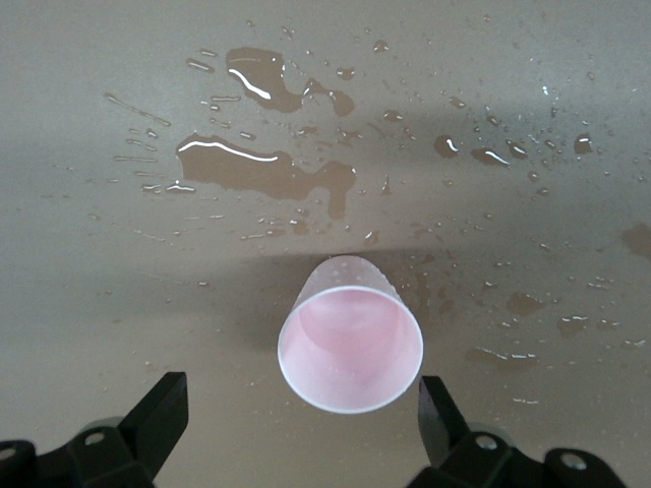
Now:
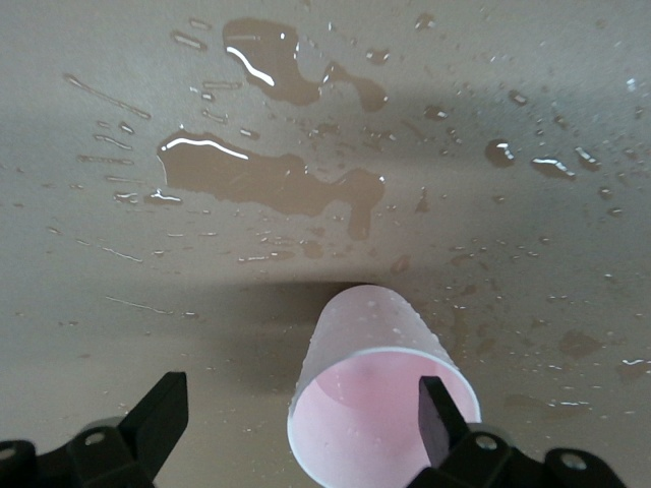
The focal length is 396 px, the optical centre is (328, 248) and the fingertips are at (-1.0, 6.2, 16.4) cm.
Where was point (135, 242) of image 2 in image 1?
[158, 224]
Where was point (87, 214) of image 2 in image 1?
[121, 202]
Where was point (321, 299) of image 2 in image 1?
[308, 268]
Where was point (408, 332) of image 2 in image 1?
[368, 282]
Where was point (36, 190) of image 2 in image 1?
[81, 184]
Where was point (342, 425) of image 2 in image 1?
[323, 362]
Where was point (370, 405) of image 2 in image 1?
[348, 350]
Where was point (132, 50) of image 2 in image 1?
[157, 73]
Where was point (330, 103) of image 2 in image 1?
[310, 110]
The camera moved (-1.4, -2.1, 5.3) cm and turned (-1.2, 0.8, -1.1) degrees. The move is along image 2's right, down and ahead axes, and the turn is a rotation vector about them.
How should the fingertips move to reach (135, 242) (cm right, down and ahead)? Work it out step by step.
In image 1: (158, 224)
Lens distortion: small
Without the rotation = (158, 224) rotated by (1.2, -0.8, 1.1) degrees = (152, 212)
Parallax in y = 212 - 242 = -30 px
Pixels from centre = 212 - 248 = -36 px
Depth = (focal length × move down - pixels from centre × move ahead) / parallax = (396 × (-2.1) - (-36) × 5.3) / (-30) = (-831.6 - (-190.8)) / (-30) = -640.8 / (-30) = 21.4 cm
Right of the camera = (x - centre x) × depth / focal length = (135 - 328) × 21.4 / 396 = -10.4 cm
Down from the camera = (y - centre y) × depth / focal length = (242 - 248) × 21.4 / 396 = -0.3 cm
From the fingertips = (right, down, depth) - fingertips = (-10.4, -0.3, 21.4) - (-1.0, 6.2, 16.4) = (-9.4, -6.5, 5.0) cm
Is that point where the fingertips would close? no
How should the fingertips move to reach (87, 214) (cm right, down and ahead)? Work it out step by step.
In image 1: (121, 202)
Lens distortion: small
Without the rotation = (121, 202) rotated by (1.2, -0.8, 1.1) degrees = (114, 189)
Parallax in x = 114 - 87 = 27 px
Pixels from centre = 114 - 328 = -214 px
Depth = (focal length × move right - pixels from centre × move ahead) / parallax = (396 × (-1.4) - (-214) × 5.3) / 27 = (-554.4 - (-1134.2)) / 27 = 579.8 / 27 = 21.5 cm
Right of the camera ≈ -13.2 cm
Down from the camera ≈ -1.9 cm
From the fingertips = (right, down, depth) - fingertips = (-13.2, -1.9, 21.5) - (-1.0, 6.2, 16.4) = (-12.2, -8.1, 5.1) cm
Is that point where the fingertips would close? no
